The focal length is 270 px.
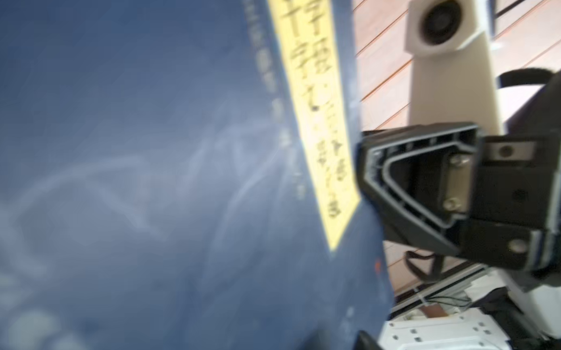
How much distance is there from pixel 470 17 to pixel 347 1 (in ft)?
0.358

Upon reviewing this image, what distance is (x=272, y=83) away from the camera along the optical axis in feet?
0.208

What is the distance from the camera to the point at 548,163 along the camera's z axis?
146mm

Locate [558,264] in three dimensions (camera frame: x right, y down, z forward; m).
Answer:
(0.137, 0.042, 0.152)

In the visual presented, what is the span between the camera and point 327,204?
0.094 metres

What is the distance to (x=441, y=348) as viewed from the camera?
1.199 feet

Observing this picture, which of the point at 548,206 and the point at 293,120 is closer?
the point at 293,120

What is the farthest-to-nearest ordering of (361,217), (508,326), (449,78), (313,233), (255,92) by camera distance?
(508,326)
(449,78)
(361,217)
(313,233)
(255,92)

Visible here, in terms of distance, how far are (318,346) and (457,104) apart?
0.504 feet

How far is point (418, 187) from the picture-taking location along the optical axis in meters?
0.152

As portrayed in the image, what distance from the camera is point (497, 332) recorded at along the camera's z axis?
0.396 meters

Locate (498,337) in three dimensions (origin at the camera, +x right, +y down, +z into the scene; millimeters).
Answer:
(286, 203, 391)

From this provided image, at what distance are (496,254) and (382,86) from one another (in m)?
0.503

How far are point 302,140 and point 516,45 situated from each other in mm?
682

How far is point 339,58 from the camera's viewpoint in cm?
8.8

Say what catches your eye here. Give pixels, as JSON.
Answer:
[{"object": "blue book", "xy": [117, 153]}]

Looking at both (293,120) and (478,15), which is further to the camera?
(478,15)

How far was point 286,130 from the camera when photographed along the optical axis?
70mm
